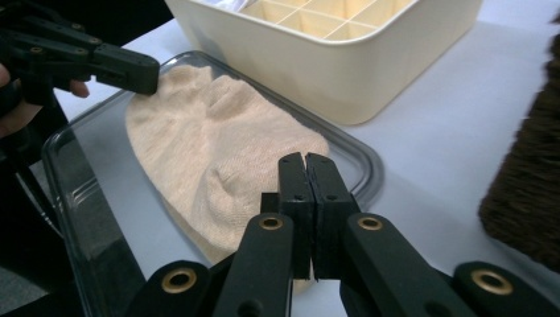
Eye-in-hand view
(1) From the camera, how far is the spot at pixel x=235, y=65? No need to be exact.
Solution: 12in
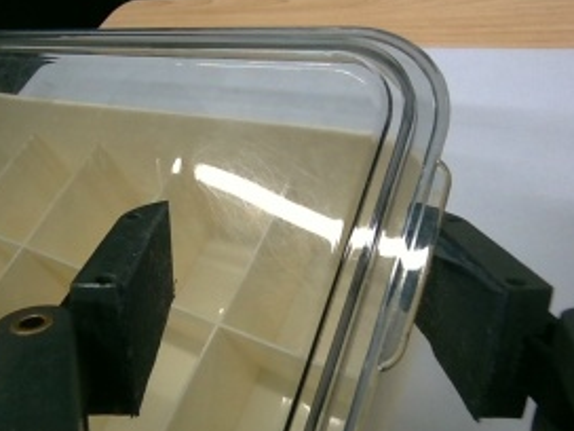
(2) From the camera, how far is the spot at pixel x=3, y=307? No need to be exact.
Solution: 8in
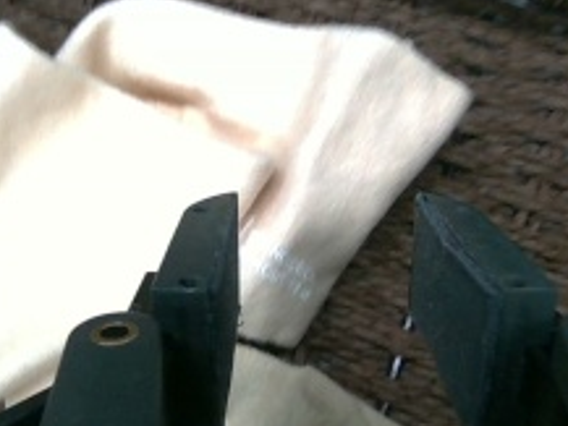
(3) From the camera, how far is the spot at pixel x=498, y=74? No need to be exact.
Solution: 7in
